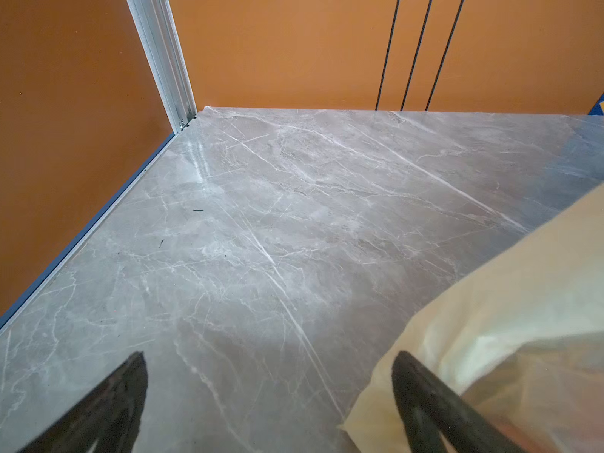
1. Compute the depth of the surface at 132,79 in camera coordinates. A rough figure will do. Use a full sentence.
The range from the camera to the surface at 132,79 is 0.34 m.
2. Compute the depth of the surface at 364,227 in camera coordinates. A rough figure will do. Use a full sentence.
The range from the camera to the surface at 364,227 is 0.24 m.
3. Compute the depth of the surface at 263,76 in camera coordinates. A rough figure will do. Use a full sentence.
The range from the camera to the surface at 263,76 is 0.41 m.
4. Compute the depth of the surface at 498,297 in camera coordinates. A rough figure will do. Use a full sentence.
The range from the camera to the surface at 498,297 is 0.09 m.
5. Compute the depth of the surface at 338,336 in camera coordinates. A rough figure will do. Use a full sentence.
The range from the camera to the surface at 338,336 is 0.18 m.
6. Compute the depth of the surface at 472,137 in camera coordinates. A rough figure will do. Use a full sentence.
The range from the camera to the surface at 472,137 is 0.34 m.
